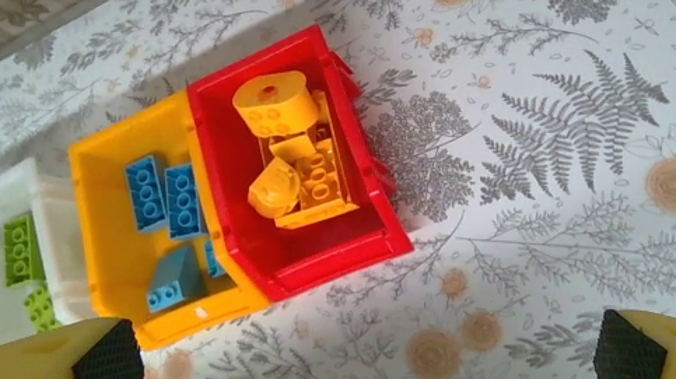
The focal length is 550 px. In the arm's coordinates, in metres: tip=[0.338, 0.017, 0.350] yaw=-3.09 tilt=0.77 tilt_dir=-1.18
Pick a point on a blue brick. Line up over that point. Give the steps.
Blue brick: at (178, 281)
Spot straight below the gripper: (502, 299)
Offset right in the picture ~ -0.251 m
Offset up in the picture ~ 0.016 m
Picture right, in the arm's axes = (cos(yaw), sin(yaw)) = (cos(-3.09), sin(-3.09)) = (-0.999, -0.052)
Picture up, in the arm's axes = (-sin(yaw), cos(yaw)) = (0.052, -0.999)
Move = offset right * picture right + offset up * picture up = -0.251 * (-0.999, -0.052) + 0.016 * (0.052, -0.999) = (0.252, -0.003) m
New position = tip + move = (0.338, 0.017) + (0.252, -0.003) = (0.590, 0.014) m
Distance to move = sqrt(0.252**2 + (-0.003)**2) = 0.252 m
Lined up before the move (within 0.02 m)? 0.252 >= 0.02, so no
